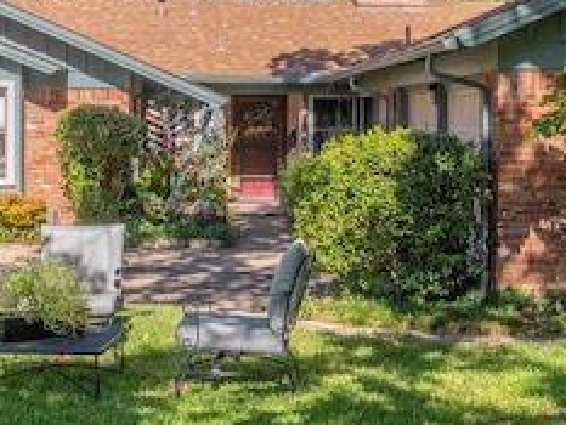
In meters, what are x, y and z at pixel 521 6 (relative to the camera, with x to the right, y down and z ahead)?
(2.29, -2.01, 8.61)

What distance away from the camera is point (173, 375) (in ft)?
23.8

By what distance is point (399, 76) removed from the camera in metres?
13.3

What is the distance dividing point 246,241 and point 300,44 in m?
6.49

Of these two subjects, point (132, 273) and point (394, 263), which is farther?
point (132, 273)

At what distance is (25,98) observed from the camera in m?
15.9

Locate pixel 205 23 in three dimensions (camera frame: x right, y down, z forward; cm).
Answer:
(-169, -430, 2134)

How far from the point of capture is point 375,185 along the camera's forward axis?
8.94 meters

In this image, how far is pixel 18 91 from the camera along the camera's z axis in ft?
51.9

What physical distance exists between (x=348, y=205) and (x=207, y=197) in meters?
7.38

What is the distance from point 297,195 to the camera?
9.93 m

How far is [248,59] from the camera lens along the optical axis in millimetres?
19403

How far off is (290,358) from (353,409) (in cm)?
90

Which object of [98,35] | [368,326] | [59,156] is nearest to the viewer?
[368,326]

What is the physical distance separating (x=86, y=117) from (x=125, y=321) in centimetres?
670

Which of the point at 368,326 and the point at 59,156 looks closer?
the point at 368,326

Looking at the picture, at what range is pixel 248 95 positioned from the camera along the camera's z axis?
2081 centimetres

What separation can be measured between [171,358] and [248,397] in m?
1.41

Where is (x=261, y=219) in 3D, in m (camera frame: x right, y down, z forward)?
(-0.36, 0.13, 18.26)

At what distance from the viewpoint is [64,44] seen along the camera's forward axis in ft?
51.9

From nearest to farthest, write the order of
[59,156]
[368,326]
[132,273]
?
[368,326]
[132,273]
[59,156]

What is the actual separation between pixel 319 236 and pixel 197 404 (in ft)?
10.5

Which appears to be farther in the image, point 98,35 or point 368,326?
point 98,35
